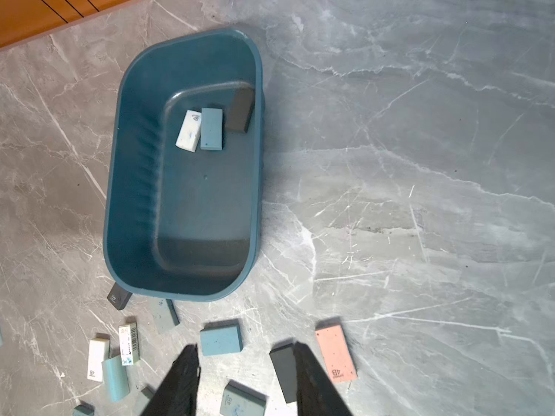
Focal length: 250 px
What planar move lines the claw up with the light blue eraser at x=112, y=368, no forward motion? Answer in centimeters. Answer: Left: 16.2 centimeters, then down: 19.8 centimeters.
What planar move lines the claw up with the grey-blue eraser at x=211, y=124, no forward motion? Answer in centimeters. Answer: Left: 4.4 centimeters, then up: 4.8 centimeters.
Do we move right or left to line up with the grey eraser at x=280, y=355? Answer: Right.
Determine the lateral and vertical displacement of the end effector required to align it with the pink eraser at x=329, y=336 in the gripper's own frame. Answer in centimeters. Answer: Right: 7.7 centimeters, then down: 11.2 centimeters.
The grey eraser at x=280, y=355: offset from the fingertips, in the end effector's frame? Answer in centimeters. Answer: Right: 3.2 centimeters, then down: 13.7 centimeters, then forward: 10.1 centimeters.
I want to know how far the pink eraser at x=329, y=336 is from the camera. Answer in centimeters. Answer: 23.5 centimeters.
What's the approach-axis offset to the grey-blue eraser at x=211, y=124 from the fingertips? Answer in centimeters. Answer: 24.6 centimeters.
